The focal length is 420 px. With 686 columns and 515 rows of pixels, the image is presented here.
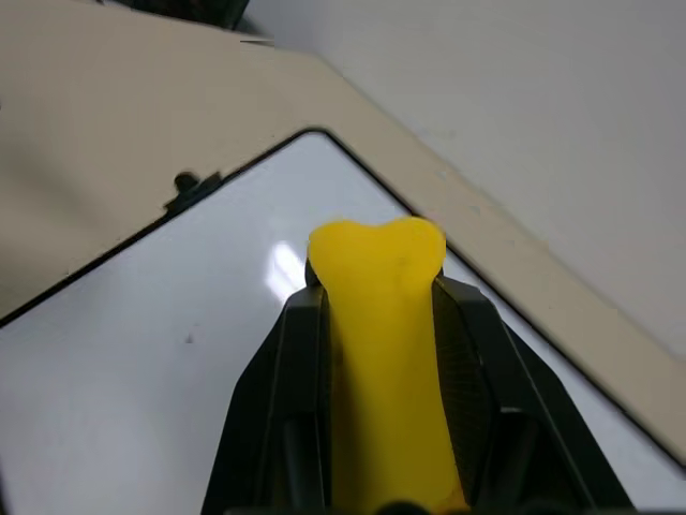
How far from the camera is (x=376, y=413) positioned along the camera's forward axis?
0.088 meters

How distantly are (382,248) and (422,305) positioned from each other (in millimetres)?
18

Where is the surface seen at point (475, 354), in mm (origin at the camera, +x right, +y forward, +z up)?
(22, 68, -16)

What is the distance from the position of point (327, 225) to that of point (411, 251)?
0.022 metres

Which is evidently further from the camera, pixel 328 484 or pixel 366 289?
pixel 366 289

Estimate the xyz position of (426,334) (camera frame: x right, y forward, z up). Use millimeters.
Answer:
(20, 94, -17)

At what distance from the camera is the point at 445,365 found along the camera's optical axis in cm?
8.5

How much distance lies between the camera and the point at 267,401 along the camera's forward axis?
0.063 m

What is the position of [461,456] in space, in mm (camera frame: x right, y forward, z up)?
(22, 73, -35)

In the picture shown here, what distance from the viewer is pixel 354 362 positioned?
9.3 centimetres

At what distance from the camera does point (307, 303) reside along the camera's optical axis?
86 mm

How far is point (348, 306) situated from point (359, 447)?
3.0 cm

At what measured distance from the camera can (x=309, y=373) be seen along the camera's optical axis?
6.5 cm

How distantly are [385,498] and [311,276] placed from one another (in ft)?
0.167

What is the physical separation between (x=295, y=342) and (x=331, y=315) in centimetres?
2.6

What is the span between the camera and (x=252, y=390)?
0.065 m

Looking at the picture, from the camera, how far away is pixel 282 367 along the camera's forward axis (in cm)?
6.6

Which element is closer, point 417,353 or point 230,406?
point 230,406

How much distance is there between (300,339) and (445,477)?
41mm

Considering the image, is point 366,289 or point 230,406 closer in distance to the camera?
point 230,406

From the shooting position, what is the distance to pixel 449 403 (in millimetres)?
81
